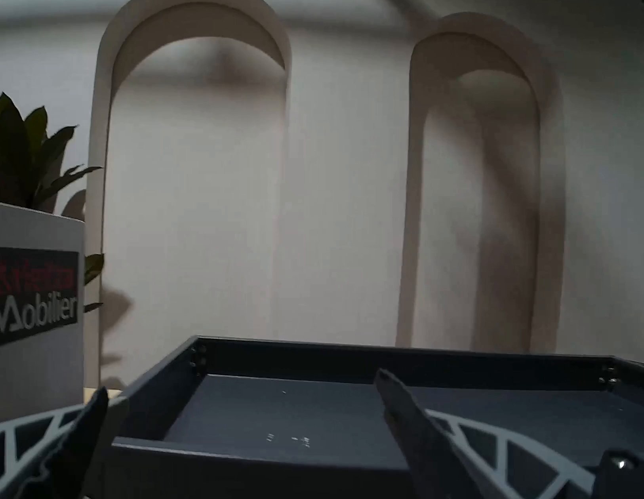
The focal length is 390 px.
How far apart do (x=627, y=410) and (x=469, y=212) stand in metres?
1.515

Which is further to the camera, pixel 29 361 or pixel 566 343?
pixel 566 343

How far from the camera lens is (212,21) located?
1725 mm

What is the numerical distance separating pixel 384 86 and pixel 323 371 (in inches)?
56.28

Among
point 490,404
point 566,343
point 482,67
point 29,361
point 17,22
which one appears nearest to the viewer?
point 29,361

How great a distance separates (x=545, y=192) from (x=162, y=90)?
1.861m

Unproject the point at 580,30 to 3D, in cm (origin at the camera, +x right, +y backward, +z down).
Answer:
(134.7, -190.1, -113.4)

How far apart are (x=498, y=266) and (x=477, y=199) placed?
1.116ft

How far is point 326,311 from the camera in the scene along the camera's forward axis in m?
1.573

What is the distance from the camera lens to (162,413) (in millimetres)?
328

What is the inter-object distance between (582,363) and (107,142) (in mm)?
1809

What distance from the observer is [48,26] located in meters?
1.394

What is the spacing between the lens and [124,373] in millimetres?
1575

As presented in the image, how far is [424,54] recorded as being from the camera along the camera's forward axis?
191.4 centimetres

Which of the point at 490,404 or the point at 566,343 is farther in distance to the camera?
the point at 566,343

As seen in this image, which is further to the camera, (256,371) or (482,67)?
(482,67)

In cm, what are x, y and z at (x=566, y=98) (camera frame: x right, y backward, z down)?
(117.0, -184.3, -72.7)

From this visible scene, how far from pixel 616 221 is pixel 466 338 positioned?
935 millimetres

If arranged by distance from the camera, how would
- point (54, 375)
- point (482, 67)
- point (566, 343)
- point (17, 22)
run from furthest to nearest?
point (482, 67)
point (566, 343)
point (17, 22)
point (54, 375)

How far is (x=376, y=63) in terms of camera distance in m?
1.662

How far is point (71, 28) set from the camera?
55.66 inches

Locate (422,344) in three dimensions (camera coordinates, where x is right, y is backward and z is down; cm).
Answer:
(48.3, -184.5, 44.2)

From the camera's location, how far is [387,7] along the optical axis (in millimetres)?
1688
